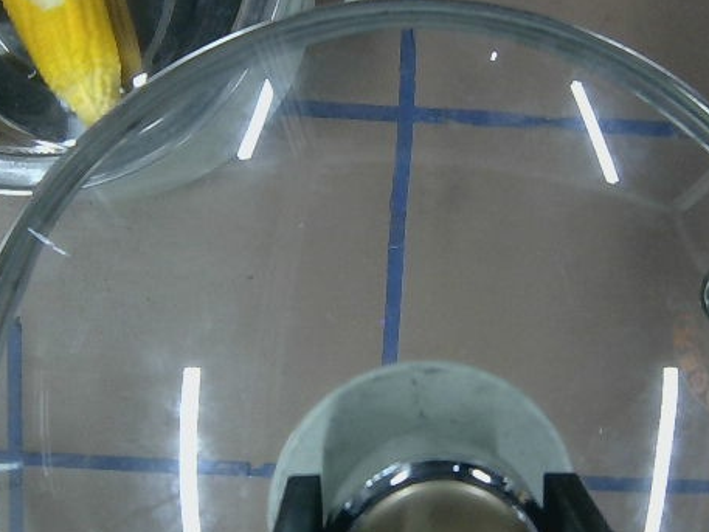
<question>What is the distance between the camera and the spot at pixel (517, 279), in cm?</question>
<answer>Around 46.4 centimetres.</answer>
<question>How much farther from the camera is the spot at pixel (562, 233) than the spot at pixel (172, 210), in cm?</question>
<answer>Around 7.4 centimetres.</answer>
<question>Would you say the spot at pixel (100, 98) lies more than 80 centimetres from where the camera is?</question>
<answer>No.</answer>
